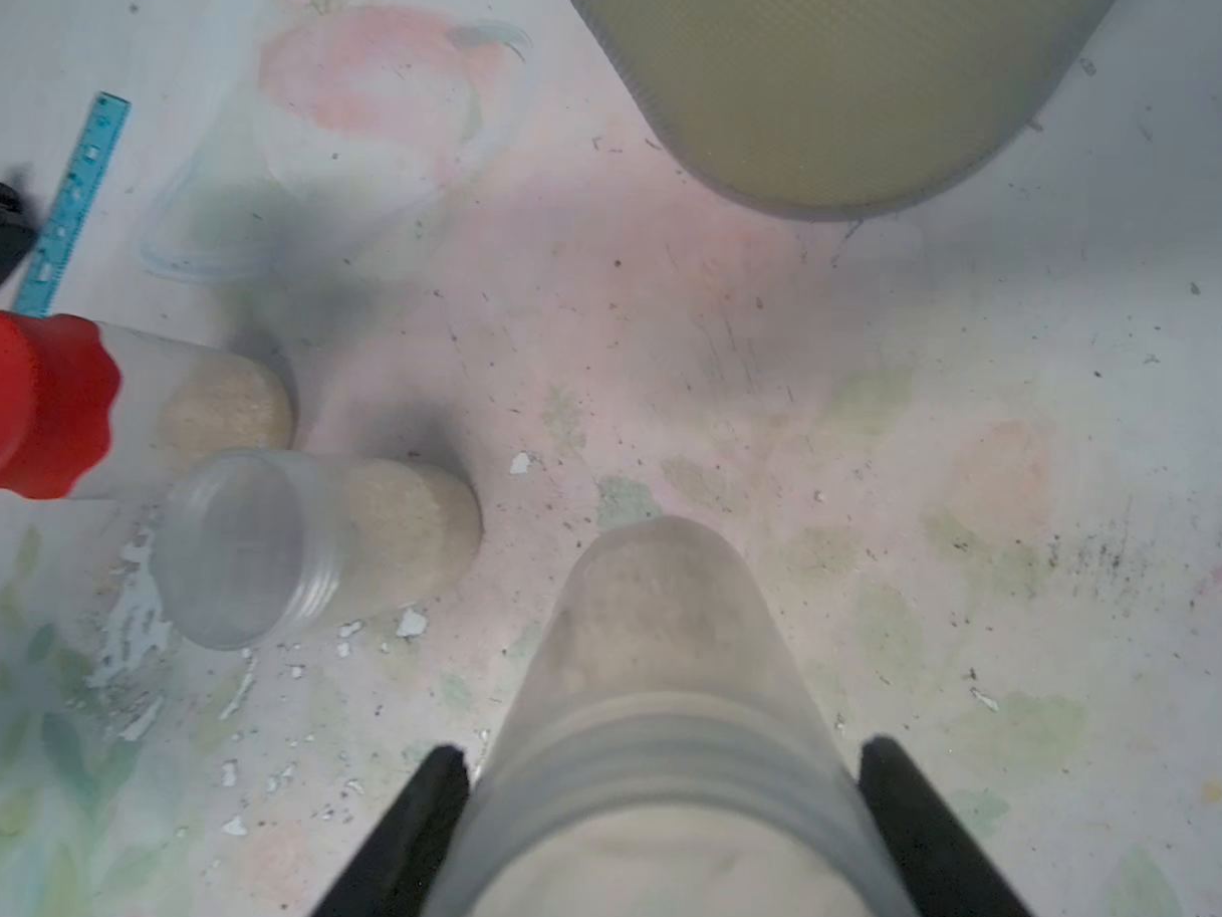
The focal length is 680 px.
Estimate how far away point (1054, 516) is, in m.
0.282
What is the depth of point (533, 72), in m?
0.372
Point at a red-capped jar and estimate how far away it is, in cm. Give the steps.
Position in the image: (66, 405)
Opposite edges: (100, 497), (110, 325)
Apparent span = sqrt((110 - 100)^2 + (497 - 325)^2) = 172 px
Physical span: about 6.9 cm
Distance from the camera = focal length * physical span / apparent span = 680 * 6.9 / 172 = 27.3 cm
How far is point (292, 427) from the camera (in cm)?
37.5
